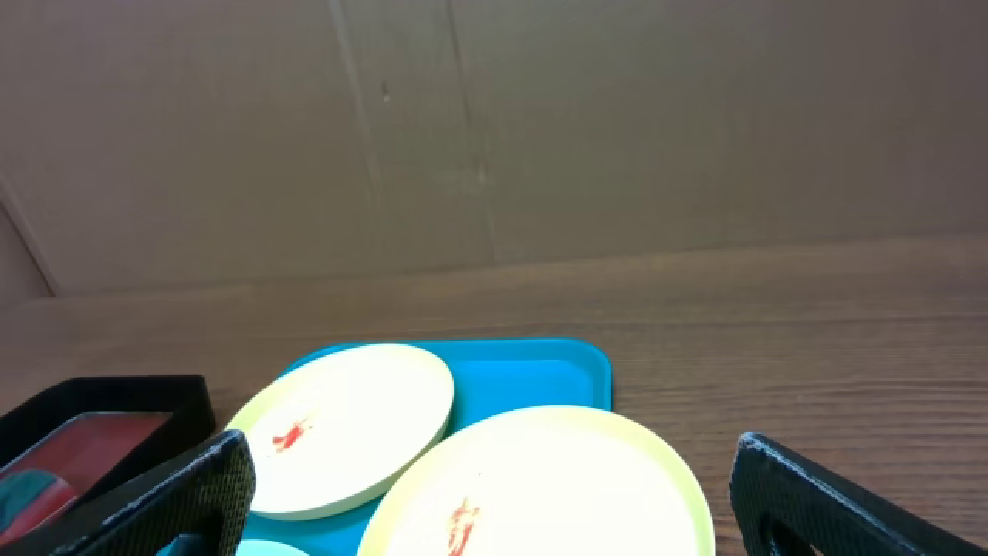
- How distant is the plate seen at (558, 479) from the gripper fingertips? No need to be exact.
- ~24 centimetres
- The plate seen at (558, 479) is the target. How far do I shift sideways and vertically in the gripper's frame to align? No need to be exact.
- right 4 centimetres / down 18 centimetres
